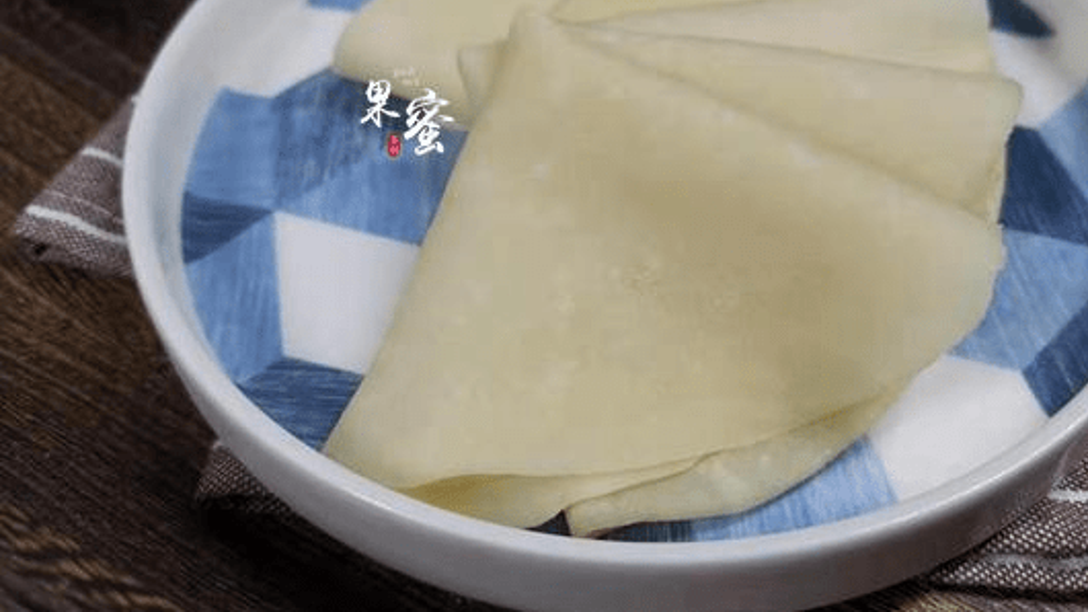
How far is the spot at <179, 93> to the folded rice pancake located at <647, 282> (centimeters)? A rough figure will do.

13

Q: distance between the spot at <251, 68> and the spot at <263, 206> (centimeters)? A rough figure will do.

5

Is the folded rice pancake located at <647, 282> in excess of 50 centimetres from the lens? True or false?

False

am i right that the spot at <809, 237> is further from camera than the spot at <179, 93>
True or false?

False

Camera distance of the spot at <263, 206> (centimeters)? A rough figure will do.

48

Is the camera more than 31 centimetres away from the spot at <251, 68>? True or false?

True

